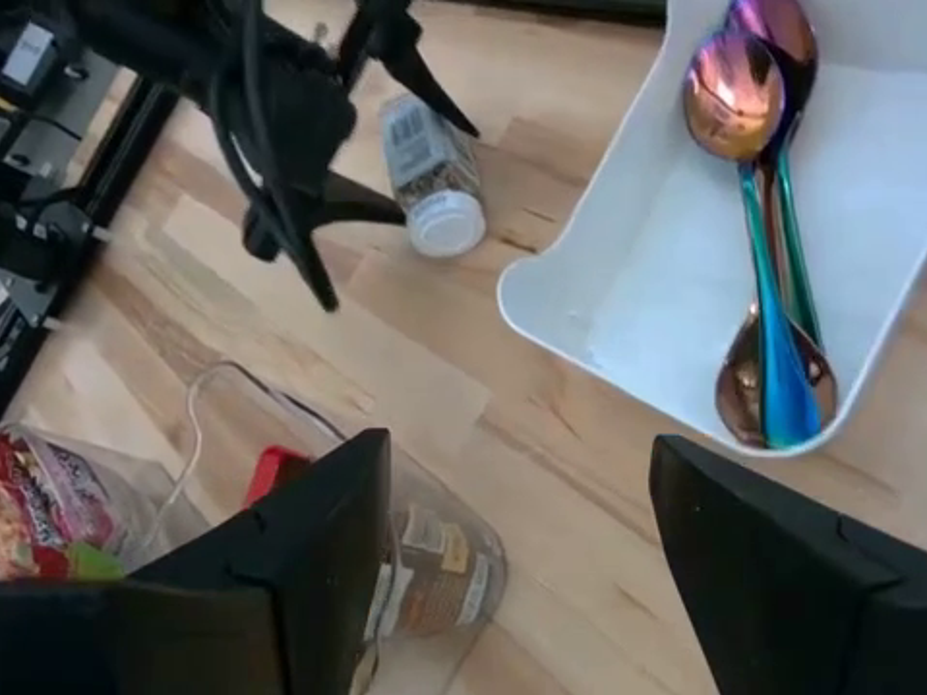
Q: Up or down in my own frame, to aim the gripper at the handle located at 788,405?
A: down
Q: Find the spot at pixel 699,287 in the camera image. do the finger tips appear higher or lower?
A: lower
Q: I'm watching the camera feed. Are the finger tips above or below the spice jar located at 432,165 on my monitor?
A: below
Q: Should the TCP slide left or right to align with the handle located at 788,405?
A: right
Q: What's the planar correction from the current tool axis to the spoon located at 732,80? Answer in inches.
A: right: 4.2 inches; up: 2.8 inches
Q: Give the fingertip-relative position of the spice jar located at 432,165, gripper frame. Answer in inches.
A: left: 1.2 inches; up: 1.2 inches; forward: 11.2 inches
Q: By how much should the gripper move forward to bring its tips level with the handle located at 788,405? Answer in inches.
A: 4.2 inches
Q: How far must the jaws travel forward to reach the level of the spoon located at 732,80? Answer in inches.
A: 8.1 inches
